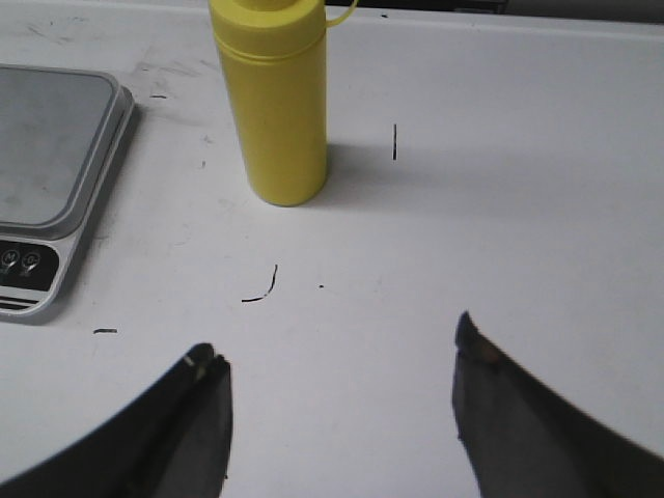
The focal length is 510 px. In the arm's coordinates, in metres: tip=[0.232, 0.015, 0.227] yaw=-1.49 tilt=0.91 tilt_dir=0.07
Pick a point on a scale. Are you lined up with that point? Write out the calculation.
Scale: at (63, 118)
Spot straight below the gripper: (343, 483)
Offset right in the picture ≈ -0.201 m
Offset up in the picture ≈ 0.245 m
Picture right, in the arm's axes = (cos(yaw), sin(yaw)) = (cos(-1.49), sin(-1.49)) = (0.081, -0.997)
Picture up, in the arm's axes = (-sin(yaw), cos(yaw)) = (0.997, 0.081)
Move = offset right × picture right + offset up × picture up = -0.201 × (0.081, -0.997) + 0.245 × (0.997, 0.081) = (0.228, 0.220) m
New position = tip + move = (0.232, 0.015) + (0.228, 0.220) = (0.460, 0.235) m
Length of the move = √(0.228² + 0.220²) = 0.317 m
Lined up (within 0.02 m)? 0.317 ≥ 0.02, so no
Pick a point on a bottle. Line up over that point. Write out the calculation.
Bottle: at (271, 40)
Spot straight below the gripper: (343, 483)
Offset right in the picture ≈ -0.030 m
Offset up in the picture ≈ 0.186 m
Picture right, in the arm's axes = (cos(yaw), sin(yaw)) = (cos(-1.49), sin(-1.49)) = (0.081, -0.997)
Picture up, in the arm's axes = (-sin(yaw), cos(yaw)) = (0.997, 0.081)
Move = offset right × picture right + offset up × picture up = -0.030 × (0.081, -0.997) + 0.186 × (0.997, 0.081) = (0.183, 0.045) m
New position = tip + move = (0.232, 0.015) + (0.183, 0.045) = (0.415, 0.060) m
Length of the move = √(0.183² + 0.045²) = 0.188 m
Lined up already (within 0.02 m)? 0.188 ≥ 0.02, so no
